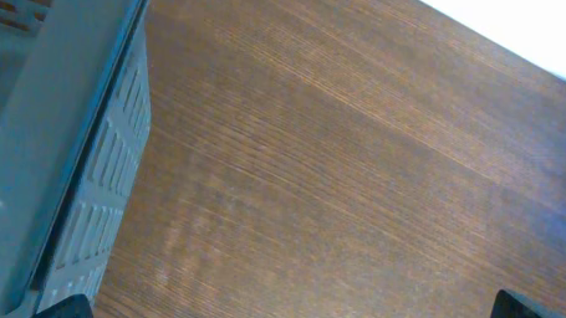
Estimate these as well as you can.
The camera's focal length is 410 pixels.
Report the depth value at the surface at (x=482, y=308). Roughly 0.388 m
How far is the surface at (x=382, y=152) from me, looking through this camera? Roughly 0.401 m
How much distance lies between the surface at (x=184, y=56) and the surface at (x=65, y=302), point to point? Roughly 0.326 m
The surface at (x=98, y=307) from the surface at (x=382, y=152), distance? Roughly 0.291 m
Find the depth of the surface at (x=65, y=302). Roughly 0.088 m
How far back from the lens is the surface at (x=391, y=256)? Roughly 0.382 m
